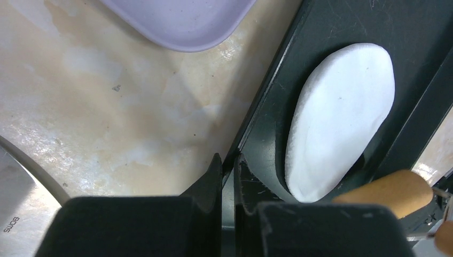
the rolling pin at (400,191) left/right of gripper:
right
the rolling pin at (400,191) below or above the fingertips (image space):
below
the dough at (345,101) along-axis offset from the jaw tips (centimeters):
6
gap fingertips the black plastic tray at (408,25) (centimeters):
21
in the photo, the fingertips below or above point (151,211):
above
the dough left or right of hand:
right
